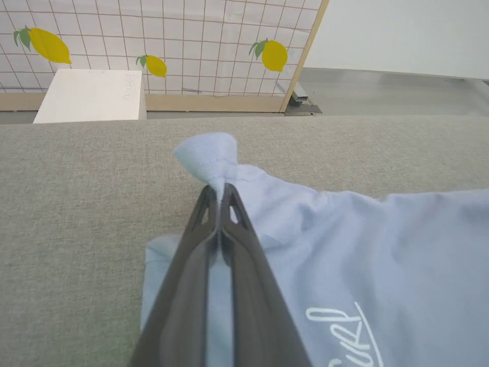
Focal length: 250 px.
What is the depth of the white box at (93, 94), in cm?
59.7
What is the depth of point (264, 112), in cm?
88.2
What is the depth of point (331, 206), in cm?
18.9
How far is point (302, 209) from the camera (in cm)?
18.1
